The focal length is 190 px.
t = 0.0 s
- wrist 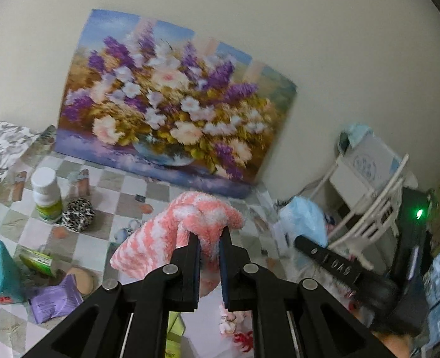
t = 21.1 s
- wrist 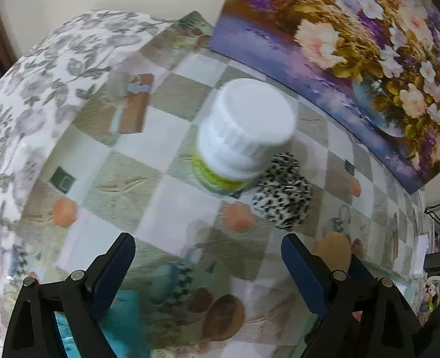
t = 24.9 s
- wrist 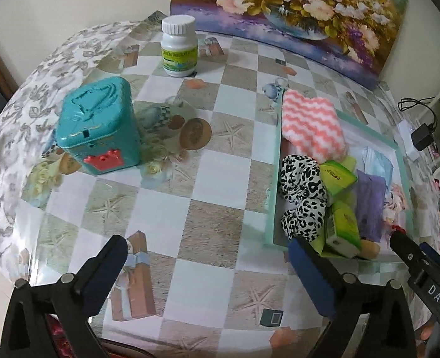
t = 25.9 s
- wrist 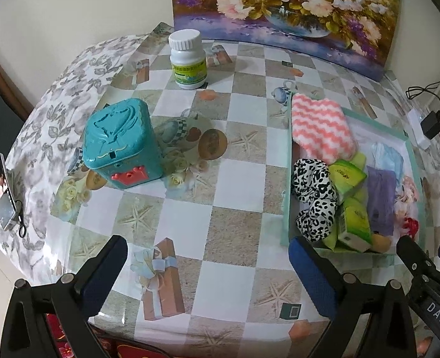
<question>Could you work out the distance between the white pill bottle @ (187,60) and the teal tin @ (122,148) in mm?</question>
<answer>186</answer>
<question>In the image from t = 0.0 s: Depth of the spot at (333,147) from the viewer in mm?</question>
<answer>675</answer>
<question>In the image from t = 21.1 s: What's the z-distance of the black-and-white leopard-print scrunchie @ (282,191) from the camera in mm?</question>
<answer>164</answer>
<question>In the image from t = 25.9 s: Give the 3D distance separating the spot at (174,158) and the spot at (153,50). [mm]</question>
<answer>335</answer>
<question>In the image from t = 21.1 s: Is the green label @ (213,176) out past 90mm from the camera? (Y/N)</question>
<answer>Y</answer>
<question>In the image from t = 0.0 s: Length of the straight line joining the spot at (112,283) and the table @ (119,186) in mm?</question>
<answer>414</answer>
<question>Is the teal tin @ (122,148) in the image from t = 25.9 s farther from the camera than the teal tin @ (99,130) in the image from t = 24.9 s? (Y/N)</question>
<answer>Y</answer>
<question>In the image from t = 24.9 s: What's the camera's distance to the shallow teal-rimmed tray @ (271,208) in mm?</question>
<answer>196</answer>
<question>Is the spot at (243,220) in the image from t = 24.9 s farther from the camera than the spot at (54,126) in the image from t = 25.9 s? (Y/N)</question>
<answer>N</answer>
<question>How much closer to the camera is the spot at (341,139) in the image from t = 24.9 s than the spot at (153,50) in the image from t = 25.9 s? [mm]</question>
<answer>171</answer>
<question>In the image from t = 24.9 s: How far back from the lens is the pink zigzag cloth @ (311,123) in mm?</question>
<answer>219</answer>
